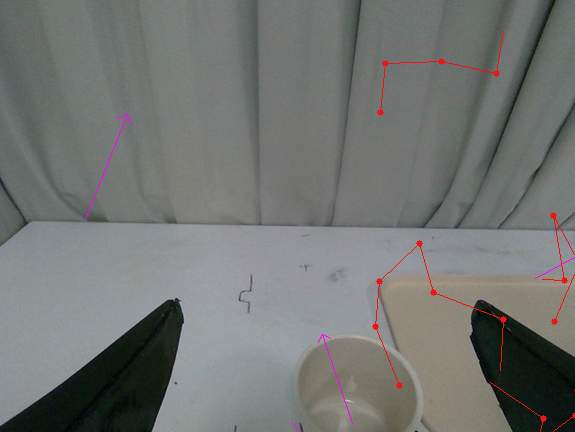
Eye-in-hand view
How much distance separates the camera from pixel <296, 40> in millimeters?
426 millimetres
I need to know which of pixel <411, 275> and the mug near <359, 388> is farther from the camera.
pixel <411, 275>
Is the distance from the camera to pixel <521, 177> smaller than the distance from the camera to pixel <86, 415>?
no
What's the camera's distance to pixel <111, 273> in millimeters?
499 millimetres
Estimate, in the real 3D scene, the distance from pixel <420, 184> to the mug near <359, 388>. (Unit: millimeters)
339 millimetres
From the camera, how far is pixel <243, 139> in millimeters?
507 millimetres
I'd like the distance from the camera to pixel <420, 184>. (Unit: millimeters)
558 millimetres
